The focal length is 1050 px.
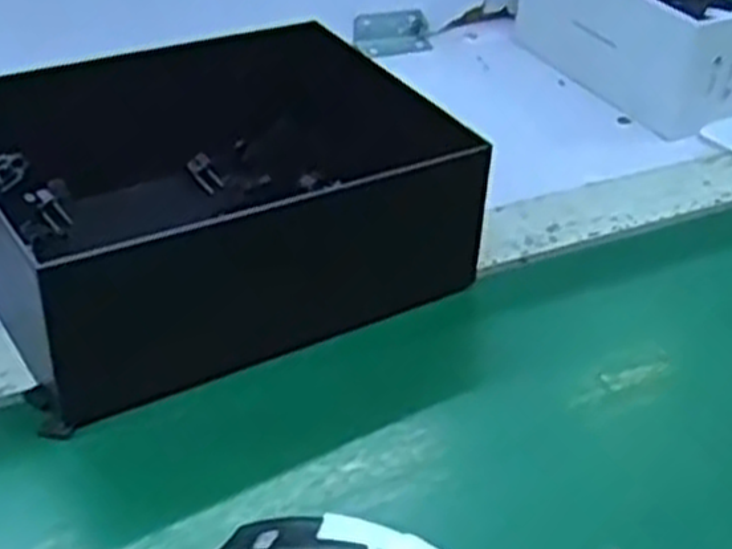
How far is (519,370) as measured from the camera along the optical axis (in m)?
0.526

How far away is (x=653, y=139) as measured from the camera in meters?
0.726

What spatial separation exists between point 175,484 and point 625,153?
41.1 cm

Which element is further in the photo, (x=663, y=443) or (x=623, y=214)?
(x=623, y=214)

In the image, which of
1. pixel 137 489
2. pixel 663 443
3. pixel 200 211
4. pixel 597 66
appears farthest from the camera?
pixel 597 66

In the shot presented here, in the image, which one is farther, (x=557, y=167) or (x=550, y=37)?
(x=550, y=37)

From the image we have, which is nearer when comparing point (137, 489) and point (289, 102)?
point (137, 489)

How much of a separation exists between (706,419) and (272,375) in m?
0.215

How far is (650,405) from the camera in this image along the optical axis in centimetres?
50.9

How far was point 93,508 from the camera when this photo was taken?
0.436 meters

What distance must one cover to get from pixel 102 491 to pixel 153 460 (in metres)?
0.024

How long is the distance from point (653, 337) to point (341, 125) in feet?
0.731

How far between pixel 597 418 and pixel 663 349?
0.064 m

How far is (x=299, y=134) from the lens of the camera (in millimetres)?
653

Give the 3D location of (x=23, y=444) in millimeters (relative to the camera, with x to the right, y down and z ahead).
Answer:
(-148, 74, 466)

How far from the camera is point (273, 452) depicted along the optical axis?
1.529 ft

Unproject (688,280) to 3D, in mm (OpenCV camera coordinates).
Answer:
(180, 3, 573)

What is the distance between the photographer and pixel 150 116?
634 mm

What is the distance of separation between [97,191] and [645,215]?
32.8 cm

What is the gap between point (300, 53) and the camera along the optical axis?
63.6cm

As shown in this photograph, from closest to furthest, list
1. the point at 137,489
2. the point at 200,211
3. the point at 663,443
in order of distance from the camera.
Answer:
1. the point at 137,489
2. the point at 663,443
3. the point at 200,211

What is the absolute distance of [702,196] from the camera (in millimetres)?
663

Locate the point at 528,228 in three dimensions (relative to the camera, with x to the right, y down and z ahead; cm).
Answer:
(9.8, -2.8, 62.8)
